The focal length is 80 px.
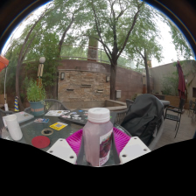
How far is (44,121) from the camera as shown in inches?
15.37

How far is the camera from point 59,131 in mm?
315

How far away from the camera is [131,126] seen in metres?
0.462

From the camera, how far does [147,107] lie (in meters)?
0.435

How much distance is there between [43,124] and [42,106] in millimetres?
196

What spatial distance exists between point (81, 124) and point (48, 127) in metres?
0.197

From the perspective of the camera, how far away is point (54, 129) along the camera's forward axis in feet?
1.047

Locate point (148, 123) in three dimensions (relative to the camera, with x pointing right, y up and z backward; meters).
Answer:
(0.291, -0.153, -0.356)

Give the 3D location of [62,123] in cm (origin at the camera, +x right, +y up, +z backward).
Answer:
(-21.8, -15.9, -40.8)

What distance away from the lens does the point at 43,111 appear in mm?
494

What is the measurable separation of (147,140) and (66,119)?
541 millimetres

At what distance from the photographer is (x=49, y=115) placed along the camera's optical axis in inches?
20.53

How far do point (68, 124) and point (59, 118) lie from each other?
0.388 feet

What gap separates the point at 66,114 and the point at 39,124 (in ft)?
0.760

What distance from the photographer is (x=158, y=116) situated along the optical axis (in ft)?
1.103

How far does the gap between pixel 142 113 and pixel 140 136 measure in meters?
0.164

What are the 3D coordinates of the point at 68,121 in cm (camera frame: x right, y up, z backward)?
(-18.8, -14.9, -44.1)

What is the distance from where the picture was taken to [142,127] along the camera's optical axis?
1.237 feet
